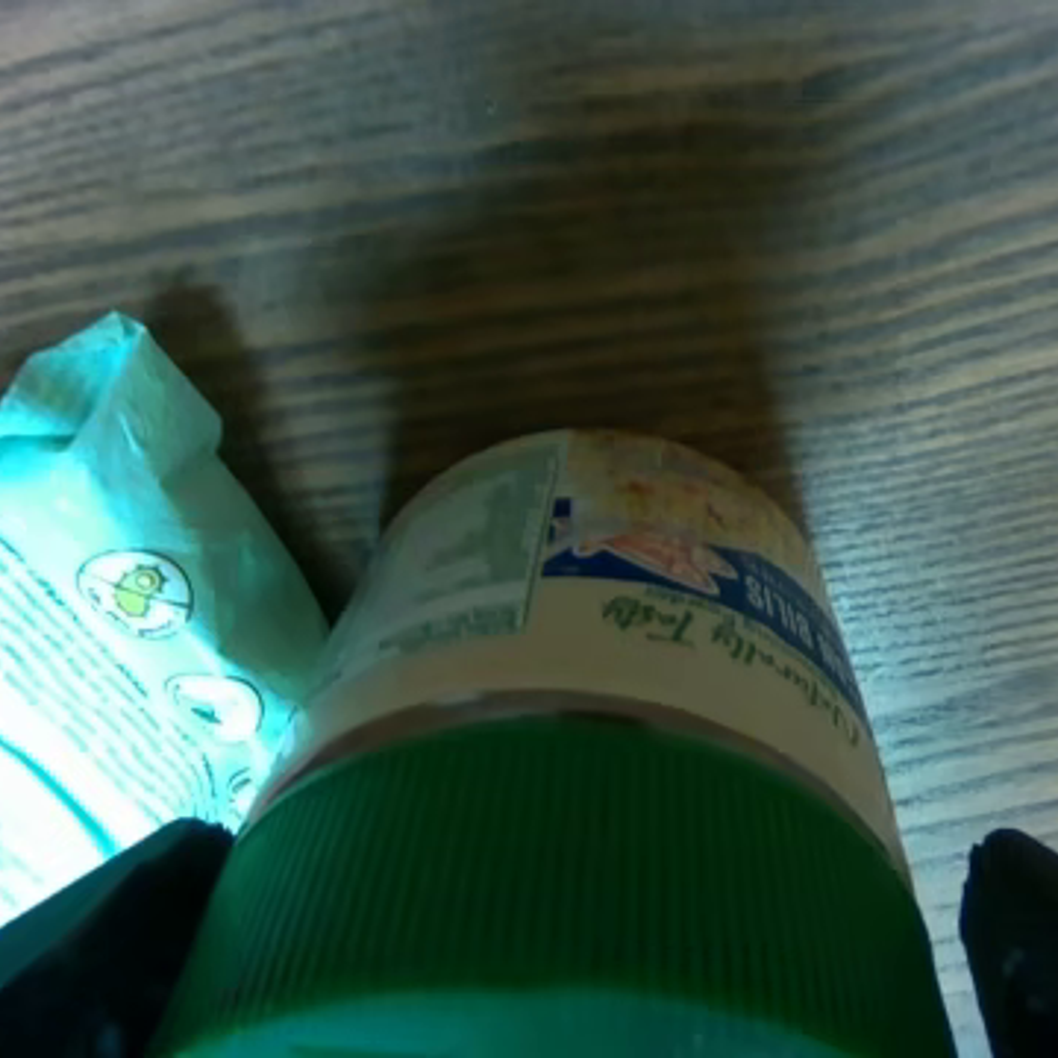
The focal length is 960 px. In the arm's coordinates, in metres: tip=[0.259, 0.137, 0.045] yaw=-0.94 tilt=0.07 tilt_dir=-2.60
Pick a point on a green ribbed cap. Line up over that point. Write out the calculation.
Green ribbed cap: pixel (545, 883)
Where the gripper would land: (610, 588)
Offset right in the image ≈ -0.005 m
Offset up in the image ≈ 0.024 m, ignoring height (the point only appears below the landing spot because of the viewpoint)
Image right, in the arm's axes = (cos(yaw), sin(yaw)) = (cos(-0.94), sin(-0.94)) = (0.590, -0.808)
Image up, in the arm's axes = (-sin(yaw), cos(yaw)) = (0.808, 0.590)
Move = offset right × image right + offset up × image up = -0.005 × (0.590, -0.808) + 0.024 × (0.808, 0.590) = (0.016, 0.018) m
New position = tip + move = (0.259, 0.137) + (0.016, 0.018) = (0.275, 0.155) m
Distance to move = √(0.016² + 0.018²) = 0.024 m
Lined up before moving (within 0.02 m)? 0.024 ≥ 0.02, so no
